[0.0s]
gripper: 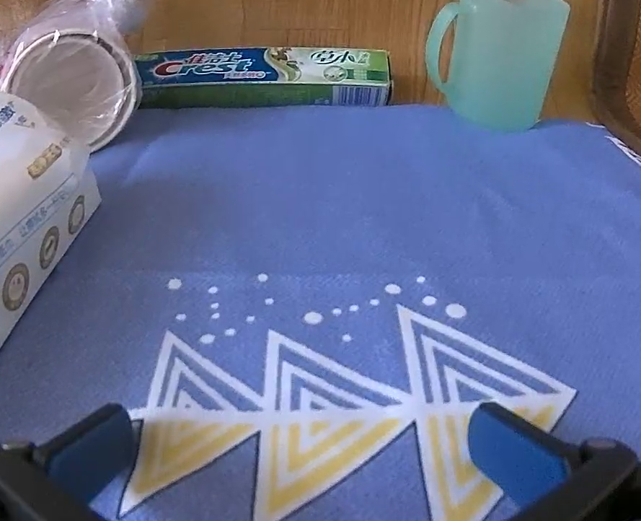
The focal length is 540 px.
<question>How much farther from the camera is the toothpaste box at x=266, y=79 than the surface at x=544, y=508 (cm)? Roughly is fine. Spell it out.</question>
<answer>Thirty centimetres</answer>
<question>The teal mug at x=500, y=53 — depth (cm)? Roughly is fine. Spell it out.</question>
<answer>Thirty-three centimetres</answer>
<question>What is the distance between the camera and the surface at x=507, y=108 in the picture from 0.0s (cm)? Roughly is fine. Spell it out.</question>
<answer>Thirty-six centimetres</answer>
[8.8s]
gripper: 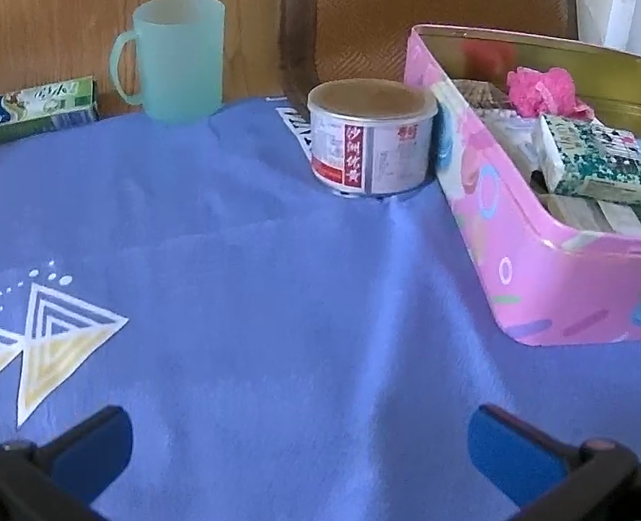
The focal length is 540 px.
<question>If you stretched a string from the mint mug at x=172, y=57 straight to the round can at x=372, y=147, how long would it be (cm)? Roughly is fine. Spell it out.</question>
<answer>Twenty centimetres</answer>
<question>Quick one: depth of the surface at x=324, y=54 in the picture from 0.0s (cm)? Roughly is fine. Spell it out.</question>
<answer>Thirty-eight centimetres</answer>
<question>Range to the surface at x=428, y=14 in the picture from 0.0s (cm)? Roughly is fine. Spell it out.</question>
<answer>Forty-one centimetres</answer>
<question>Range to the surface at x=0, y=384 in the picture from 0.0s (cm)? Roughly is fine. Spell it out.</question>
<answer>Fifteen centimetres</answer>
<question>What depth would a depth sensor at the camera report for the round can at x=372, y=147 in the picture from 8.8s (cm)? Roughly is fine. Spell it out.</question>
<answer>Thirty-two centimetres</answer>
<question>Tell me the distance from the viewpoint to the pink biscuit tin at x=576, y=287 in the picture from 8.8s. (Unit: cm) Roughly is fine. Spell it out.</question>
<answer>Twenty-two centimetres</answer>
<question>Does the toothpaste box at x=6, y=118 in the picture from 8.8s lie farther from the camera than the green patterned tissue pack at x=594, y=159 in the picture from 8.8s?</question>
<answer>Yep</answer>
